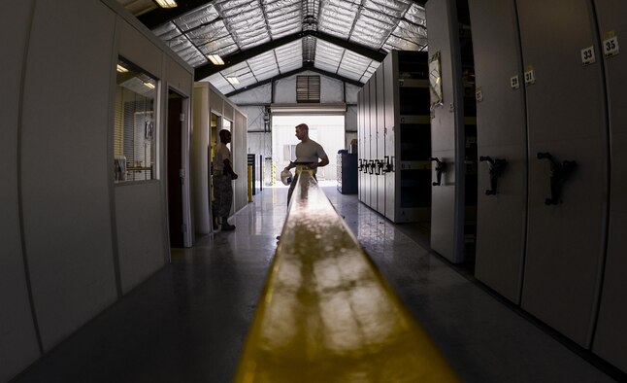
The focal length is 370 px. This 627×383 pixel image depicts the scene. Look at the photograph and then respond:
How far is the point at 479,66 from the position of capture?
125 inches

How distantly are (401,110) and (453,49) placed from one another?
8.74 ft

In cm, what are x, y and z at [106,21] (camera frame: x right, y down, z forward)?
(-154, -126, 277)

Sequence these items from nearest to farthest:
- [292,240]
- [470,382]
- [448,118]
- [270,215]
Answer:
[292,240] < [470,382] < [448,118] < [270,215]

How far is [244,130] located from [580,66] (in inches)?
307

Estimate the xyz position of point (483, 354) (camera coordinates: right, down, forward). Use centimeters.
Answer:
(97, 93, 212)

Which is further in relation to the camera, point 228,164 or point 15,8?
point 228,164

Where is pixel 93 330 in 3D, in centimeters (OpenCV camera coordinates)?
(-146, 92, 247)

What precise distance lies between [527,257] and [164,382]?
238cm

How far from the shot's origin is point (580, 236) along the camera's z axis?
81.8 inches

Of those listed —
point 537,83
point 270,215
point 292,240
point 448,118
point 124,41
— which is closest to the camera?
point 292,240

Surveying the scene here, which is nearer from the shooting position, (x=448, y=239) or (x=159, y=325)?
(x=159, y=325)

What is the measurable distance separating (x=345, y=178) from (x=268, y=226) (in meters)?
6.29

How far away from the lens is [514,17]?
260cm

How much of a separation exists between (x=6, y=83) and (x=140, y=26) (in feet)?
5.60

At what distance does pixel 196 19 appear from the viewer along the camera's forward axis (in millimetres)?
9172

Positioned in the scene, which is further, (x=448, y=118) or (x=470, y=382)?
(x=448, y=118)

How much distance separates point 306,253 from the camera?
80 cm

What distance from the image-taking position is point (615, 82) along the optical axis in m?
1.82

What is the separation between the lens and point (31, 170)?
204cm

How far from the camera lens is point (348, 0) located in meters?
9.84

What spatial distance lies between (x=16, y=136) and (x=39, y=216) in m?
0.46

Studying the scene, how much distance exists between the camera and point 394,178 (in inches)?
242
